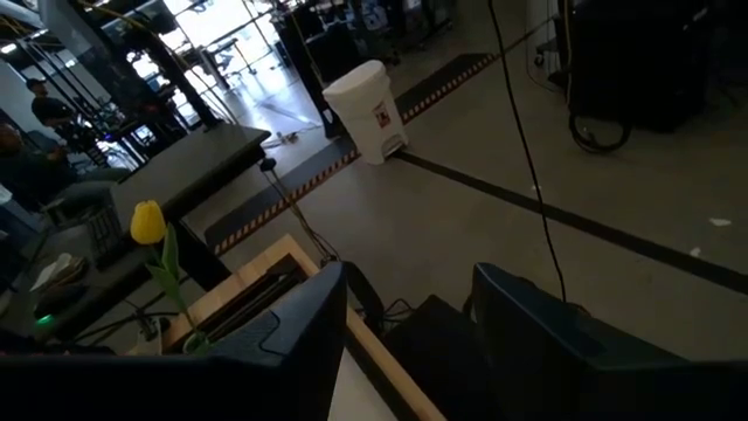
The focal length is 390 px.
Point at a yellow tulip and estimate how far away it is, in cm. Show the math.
Position in the image: (146, 222)
Edge pixels: (147, 201), (147, 244)
Span in pixels = 244 - 201 = 43 px
Actual span: about 4.7 cm
Distance = focal length * actual span / span in pixels = 390 * 4.7 / 43 = 42.6 cm
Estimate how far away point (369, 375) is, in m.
0.511
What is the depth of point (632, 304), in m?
1.259
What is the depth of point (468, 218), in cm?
191.2
